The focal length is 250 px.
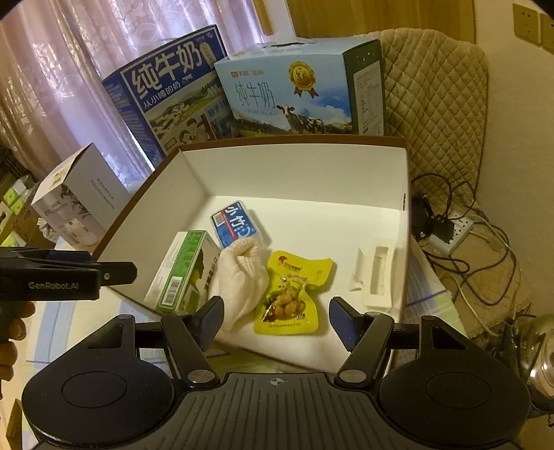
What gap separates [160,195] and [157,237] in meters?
0.07

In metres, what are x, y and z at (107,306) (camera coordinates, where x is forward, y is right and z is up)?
(0.369, -0.291, -0.114)

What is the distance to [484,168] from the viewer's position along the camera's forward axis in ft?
1.93

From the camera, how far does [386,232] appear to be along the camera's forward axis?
1.052 ft

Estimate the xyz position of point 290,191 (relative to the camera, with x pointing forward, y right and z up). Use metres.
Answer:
(0.387, 0.021, 0.072)

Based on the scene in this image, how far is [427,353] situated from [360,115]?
355 millimetres

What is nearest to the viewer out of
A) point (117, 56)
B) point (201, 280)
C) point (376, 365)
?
point (376, 365)

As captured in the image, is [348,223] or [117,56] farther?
[117,56]

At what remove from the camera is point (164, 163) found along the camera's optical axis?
365mm

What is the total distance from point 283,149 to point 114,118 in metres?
1.33

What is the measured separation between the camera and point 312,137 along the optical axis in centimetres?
29.4

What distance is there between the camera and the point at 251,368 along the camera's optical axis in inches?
10.25

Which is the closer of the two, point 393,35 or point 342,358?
point 342,358

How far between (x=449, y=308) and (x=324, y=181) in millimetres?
230

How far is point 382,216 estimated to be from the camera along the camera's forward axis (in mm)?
337

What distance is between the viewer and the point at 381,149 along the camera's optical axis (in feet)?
0.88

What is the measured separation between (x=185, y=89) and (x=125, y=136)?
1133 millimetres

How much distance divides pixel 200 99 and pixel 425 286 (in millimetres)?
479

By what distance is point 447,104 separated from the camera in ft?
1.55

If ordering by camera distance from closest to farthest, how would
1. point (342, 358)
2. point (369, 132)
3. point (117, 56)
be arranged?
1. point (342, 358)
2. point (369, 132)
3. point (117, 56)

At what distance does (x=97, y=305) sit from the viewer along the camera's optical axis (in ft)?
1.23

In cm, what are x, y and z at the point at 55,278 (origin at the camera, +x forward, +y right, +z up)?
(11.9, -14.2, -2.5)

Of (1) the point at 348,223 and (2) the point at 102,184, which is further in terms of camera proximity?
(2) the point at 102,184
